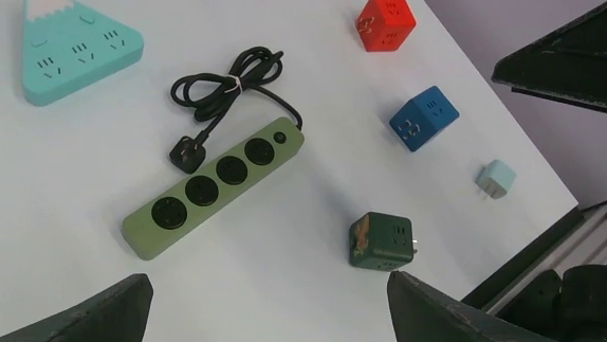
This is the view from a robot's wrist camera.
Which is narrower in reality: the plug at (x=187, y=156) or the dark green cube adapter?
The plug.

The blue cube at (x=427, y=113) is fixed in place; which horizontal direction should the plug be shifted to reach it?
Right.

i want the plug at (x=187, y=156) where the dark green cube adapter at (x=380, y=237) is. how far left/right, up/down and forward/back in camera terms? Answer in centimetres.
Right 22.2 cm / down 9.4 cm / back 0.3 cm.

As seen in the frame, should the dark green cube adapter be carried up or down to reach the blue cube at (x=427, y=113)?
Up.

